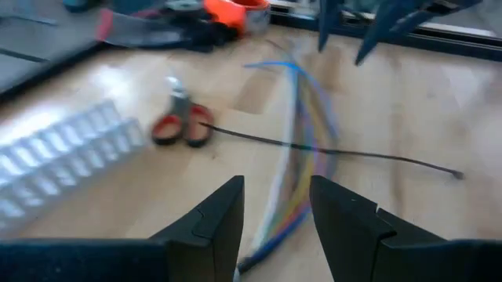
Along the approach direction, how far is the scissors at (178,125) past the fingertips in centimeters?
19.9 cm
Please check if the fingers are aligned to the scissors at (178,125) within 4.6 cm.
no
